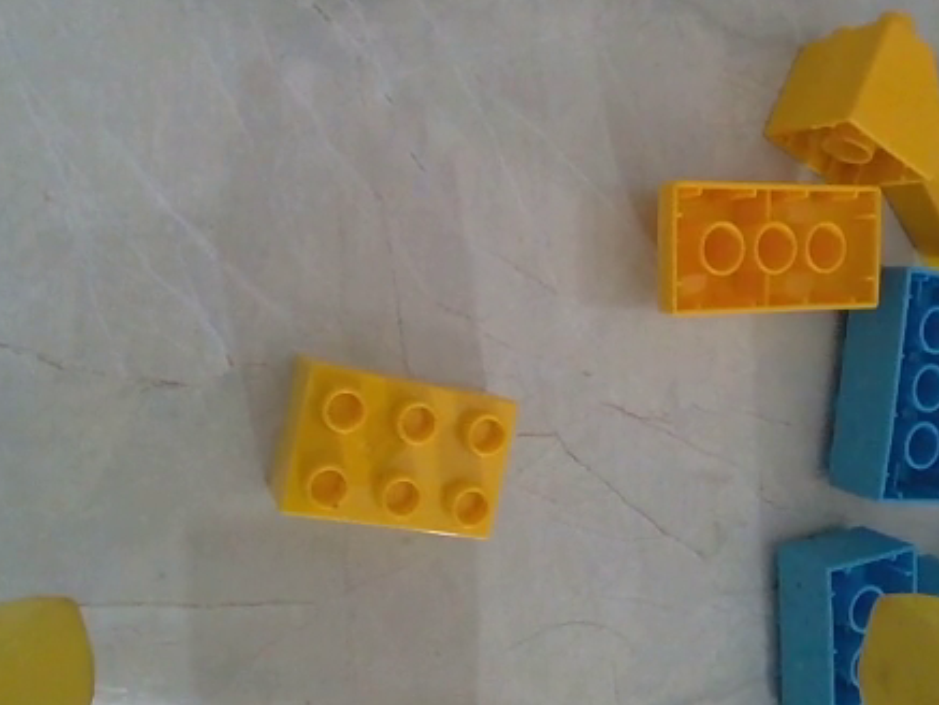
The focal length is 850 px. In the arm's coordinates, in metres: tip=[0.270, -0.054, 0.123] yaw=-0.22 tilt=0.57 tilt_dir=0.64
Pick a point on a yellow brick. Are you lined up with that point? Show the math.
Yellow brick: pixel (396, 448)
Going straight down, the gripper lands at: (312, 482)
Offset right in the picture ~ 0.018 m
Offset up in the picture ~ 0.005 m
Picture right, in the arm's axes = (cos(yaw), sin(yaw)) = (cos(-0.22), sin(-0.22)) = (0.976, -0.218)
Picture up, in the arm's axes = (-sin(yaw), cos(yaw)) = (0.218, 0.976)
Move = offset right * picture right + offset up * picture up = 0.018 * (0.976, -0.218) + 0.005 * (0.218, 0.976) = (0.019, 0.001) m
Goal = tip + move = (0.270, -0.054) + (0.019, 0.001) = (0.289, -0.053) m
Distance to move = sqrt(0.019**2 + 0.001**2) = 0.019 m
Lined up (within 0.02 m)? 0.019 < 0.02, so yes
